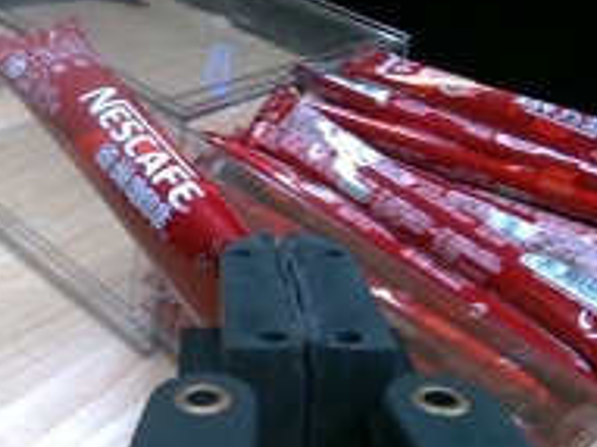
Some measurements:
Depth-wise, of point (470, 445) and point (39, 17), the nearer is point (470, 445).
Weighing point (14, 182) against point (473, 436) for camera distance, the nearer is point (473, 436).
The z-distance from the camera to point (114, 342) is 0.272 meters.
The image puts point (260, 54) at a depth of 0.278 meters.
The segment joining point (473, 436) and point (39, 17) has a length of 0.240 meters.
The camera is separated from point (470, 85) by 0.286 meters.
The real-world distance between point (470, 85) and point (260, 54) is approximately 0.085 meters.
